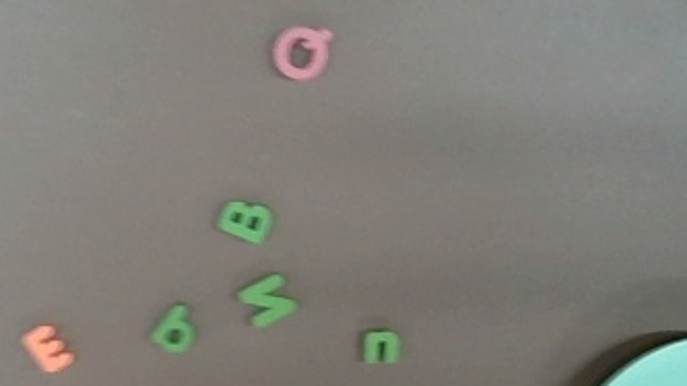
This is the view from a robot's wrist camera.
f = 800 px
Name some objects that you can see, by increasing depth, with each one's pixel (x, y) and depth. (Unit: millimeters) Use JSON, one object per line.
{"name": "pink letter", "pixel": [316, 42], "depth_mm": 509}
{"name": "green letter", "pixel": [248, 221], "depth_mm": 541}
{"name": "orange letter", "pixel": [42, 343], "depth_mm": 554}
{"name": "green letter", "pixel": [271, 306], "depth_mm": 561}
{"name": "green letter", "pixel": [174, 333], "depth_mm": 564}
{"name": "green letter", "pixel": [382, 345], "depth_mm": 578}

